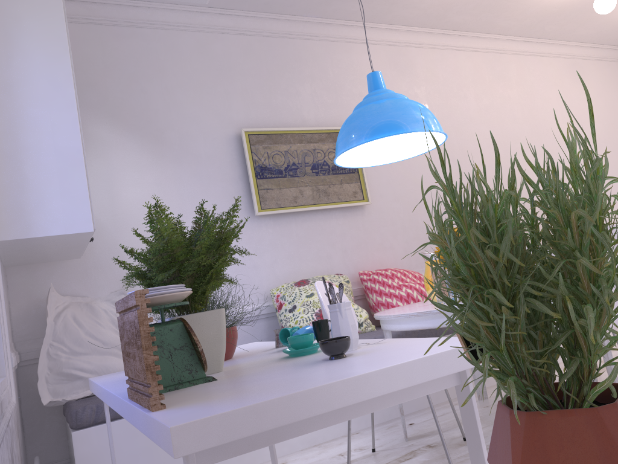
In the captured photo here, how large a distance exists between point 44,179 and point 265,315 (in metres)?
1.77

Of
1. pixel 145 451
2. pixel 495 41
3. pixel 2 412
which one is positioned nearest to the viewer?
pixel 2 412

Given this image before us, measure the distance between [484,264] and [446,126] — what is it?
4.62m

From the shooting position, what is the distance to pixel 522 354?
1.28 ft

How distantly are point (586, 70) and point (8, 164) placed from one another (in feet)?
19.1

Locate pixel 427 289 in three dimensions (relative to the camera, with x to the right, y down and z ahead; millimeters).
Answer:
(600, 288, 2706)

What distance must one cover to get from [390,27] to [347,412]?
13.6 ft

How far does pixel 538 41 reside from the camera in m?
5.49

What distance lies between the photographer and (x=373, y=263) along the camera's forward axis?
4.14 m

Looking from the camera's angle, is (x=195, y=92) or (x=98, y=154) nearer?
(x=98, y=154)

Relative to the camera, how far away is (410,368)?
3.52ft

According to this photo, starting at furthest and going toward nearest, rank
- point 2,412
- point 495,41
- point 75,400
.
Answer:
point 495,41, point 75,400, point 2,412

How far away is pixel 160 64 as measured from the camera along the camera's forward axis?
3.67m

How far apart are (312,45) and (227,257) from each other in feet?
10.3

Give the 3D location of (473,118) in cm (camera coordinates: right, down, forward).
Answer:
(152, -104, 494)

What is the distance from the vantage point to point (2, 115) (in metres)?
2.30

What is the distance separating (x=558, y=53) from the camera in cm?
567

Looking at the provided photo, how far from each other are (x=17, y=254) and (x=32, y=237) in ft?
1.38

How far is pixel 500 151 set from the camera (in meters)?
5.02

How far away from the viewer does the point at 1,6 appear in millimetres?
2378

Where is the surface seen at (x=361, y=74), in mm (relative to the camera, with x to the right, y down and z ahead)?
(433, -1310, 4443)

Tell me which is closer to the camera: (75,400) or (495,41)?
(75,400)

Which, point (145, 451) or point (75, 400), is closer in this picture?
point (145, 451)
